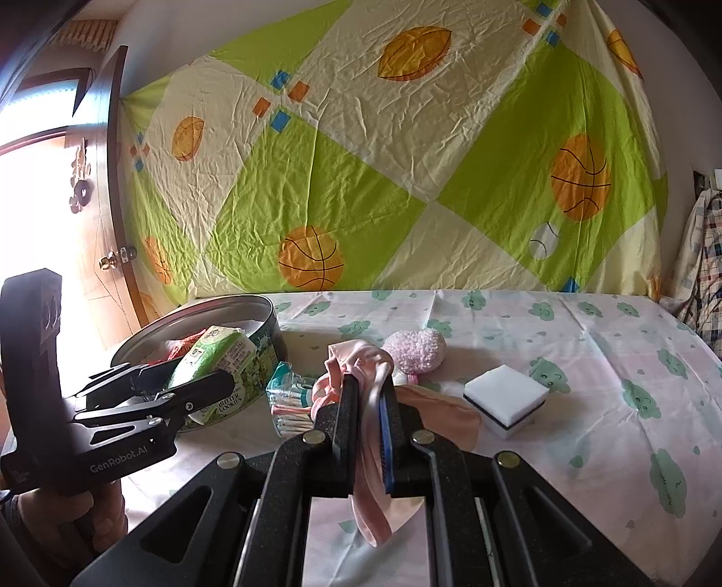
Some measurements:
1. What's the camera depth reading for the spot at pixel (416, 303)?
I'd estimate 18.8 inches.
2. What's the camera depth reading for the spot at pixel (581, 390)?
I'd estimate 8.2 inches.
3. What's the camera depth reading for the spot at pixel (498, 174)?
I'd estimate 15.5 inches.
